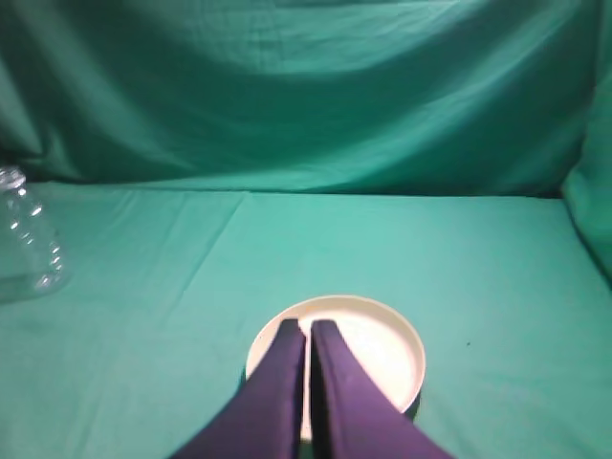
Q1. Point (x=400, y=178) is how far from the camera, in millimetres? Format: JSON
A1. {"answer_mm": 810}

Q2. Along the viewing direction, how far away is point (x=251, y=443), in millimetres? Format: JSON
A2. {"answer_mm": 65}

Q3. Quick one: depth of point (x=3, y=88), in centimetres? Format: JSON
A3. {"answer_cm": 86.0}

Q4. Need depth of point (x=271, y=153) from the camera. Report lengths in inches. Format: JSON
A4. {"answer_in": 33.4}

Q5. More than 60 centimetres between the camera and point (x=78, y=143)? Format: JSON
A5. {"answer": true}

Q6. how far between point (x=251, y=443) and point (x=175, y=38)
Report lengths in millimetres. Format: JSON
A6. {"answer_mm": 793}

